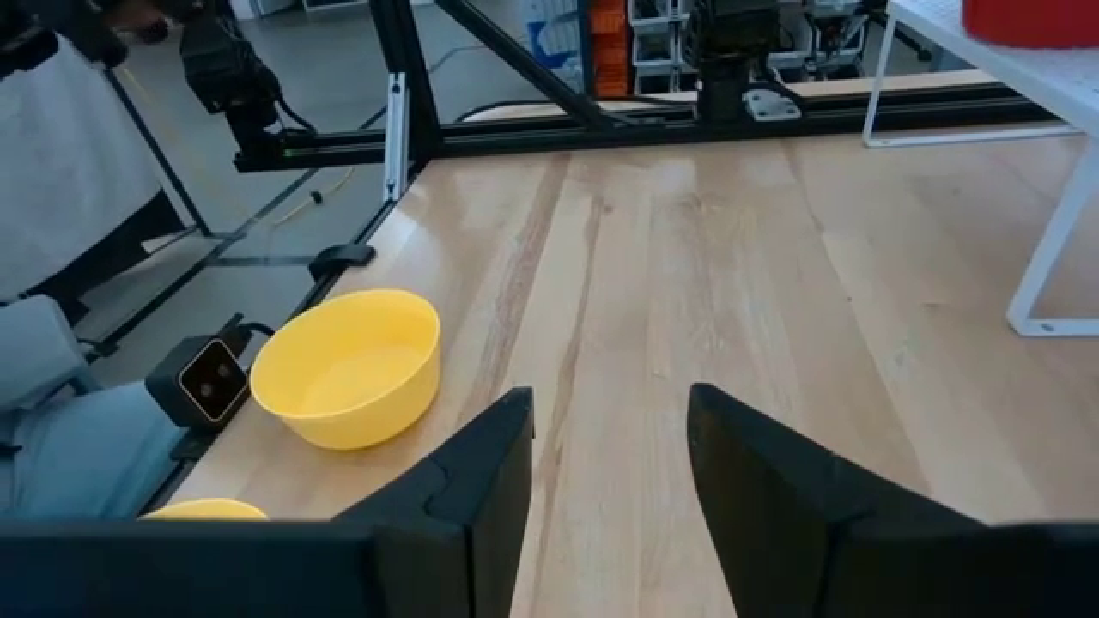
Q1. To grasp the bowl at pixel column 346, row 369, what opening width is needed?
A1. 0.115 metres

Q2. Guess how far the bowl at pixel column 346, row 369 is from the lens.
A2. 0.395 metres

